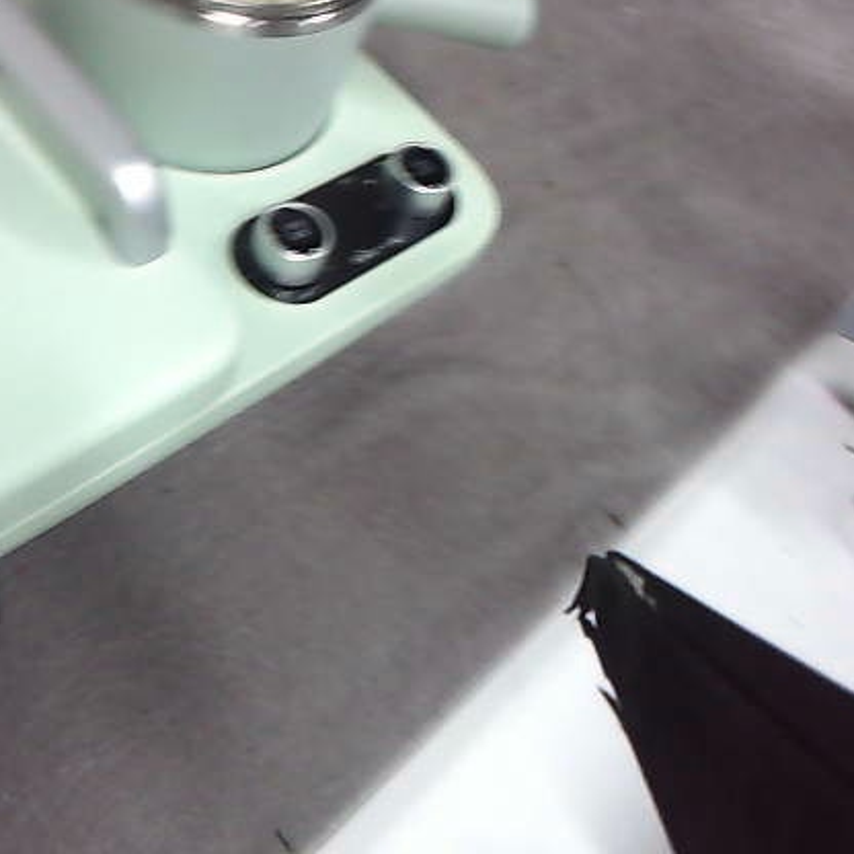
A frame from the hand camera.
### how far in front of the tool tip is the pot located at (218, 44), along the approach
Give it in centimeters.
27.8 centimeters.

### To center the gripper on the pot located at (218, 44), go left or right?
left

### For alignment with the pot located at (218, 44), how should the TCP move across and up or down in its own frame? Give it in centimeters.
Left 3.1 centimeters, then up 6.0 centimeters.

